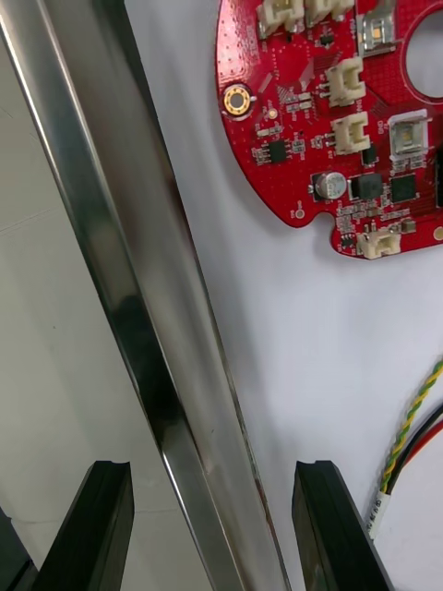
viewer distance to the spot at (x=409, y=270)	10.9 cm
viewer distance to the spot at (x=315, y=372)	12.3 cm
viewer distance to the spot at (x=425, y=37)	8.8 cm
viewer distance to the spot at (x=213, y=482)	11.0 cm
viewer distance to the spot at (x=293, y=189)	9.2 cm
